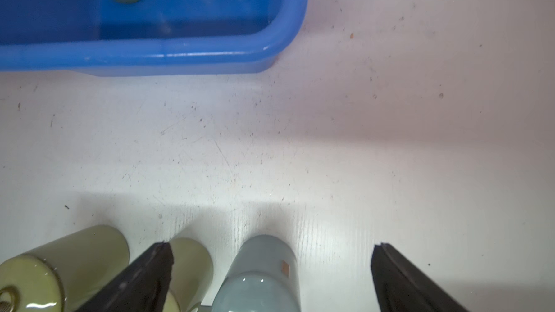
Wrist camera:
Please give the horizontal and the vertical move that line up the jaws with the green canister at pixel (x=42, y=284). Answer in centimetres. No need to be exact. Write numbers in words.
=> left twenty-one centimetres / down ten centimetres
